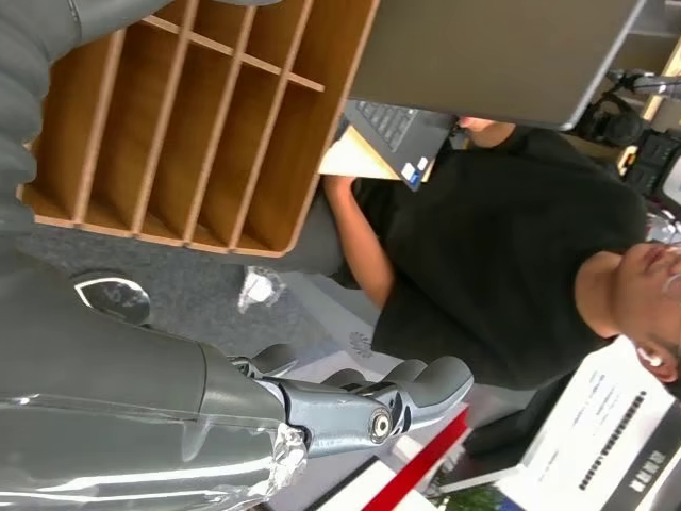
The box located at <202, 116> vs the point at <401, 55>, which is nearer the lens? -> The box located at <202, 116>
How much is the distance from the box located at <202, 116> to the point at <522, 247>? No need to be exact. -> Around 64 cm
Which has the larger depth value, the point at <567, 109> or the point at <522, 247>? -> The point at <522, 247>
Find the depth of the point at <557, 324>. No need to be exact. -> Around 72 cm
